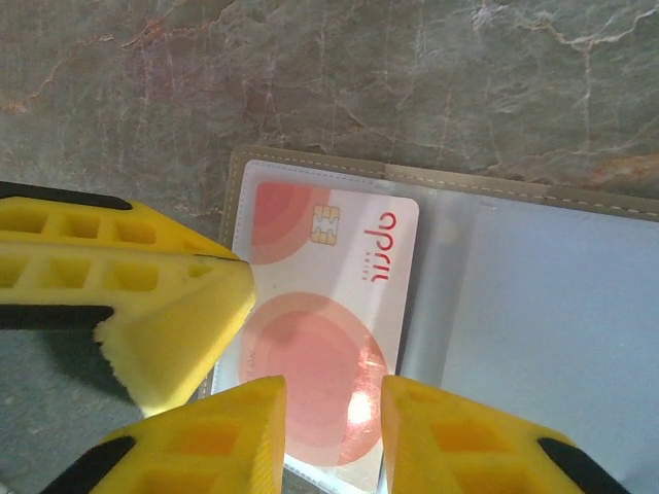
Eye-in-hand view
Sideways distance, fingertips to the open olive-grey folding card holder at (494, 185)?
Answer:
1.6in to the right
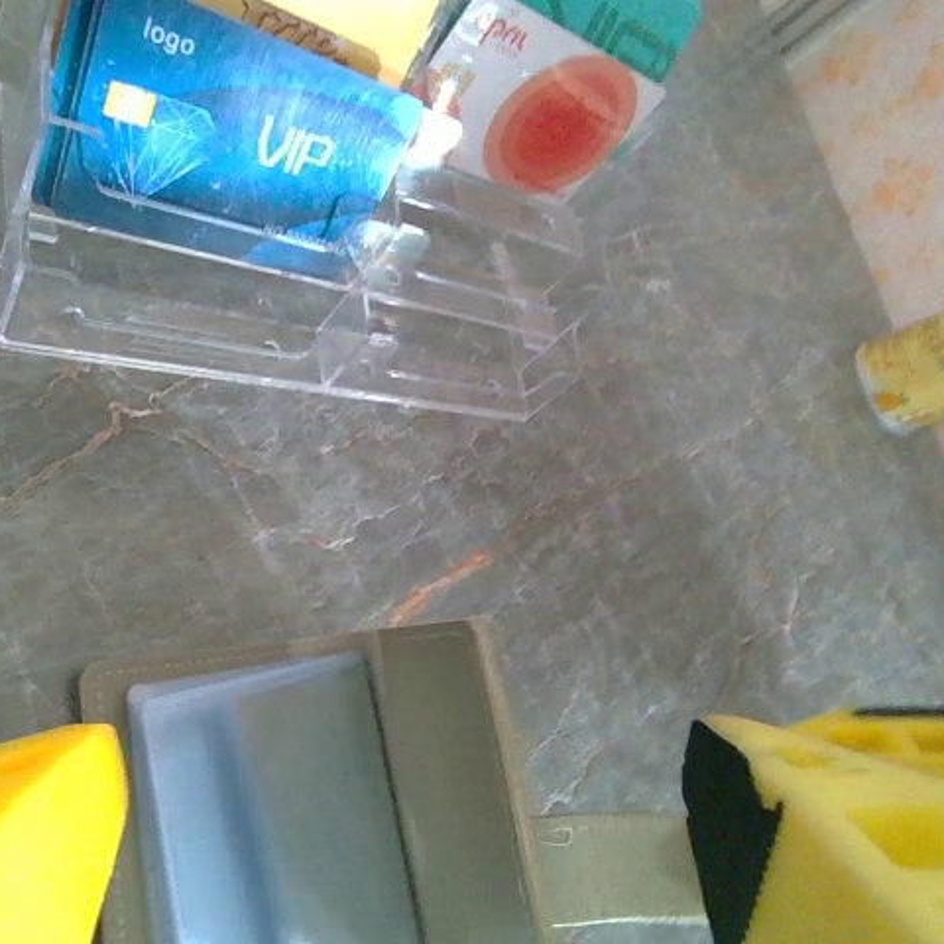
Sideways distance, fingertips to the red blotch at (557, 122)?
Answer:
2.0in to the right
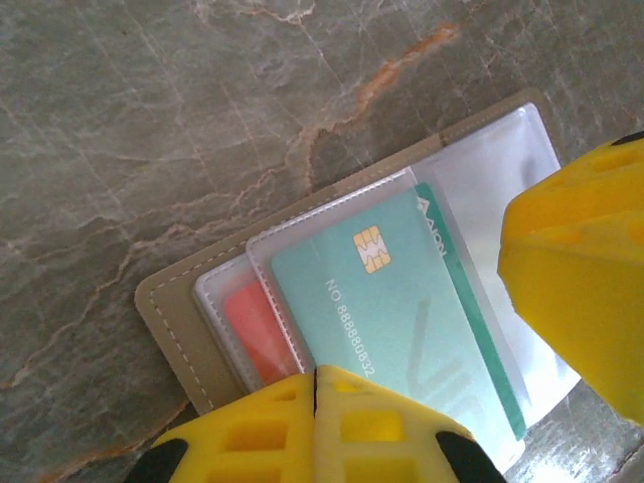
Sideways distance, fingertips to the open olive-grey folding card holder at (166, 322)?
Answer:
1.4in to the left
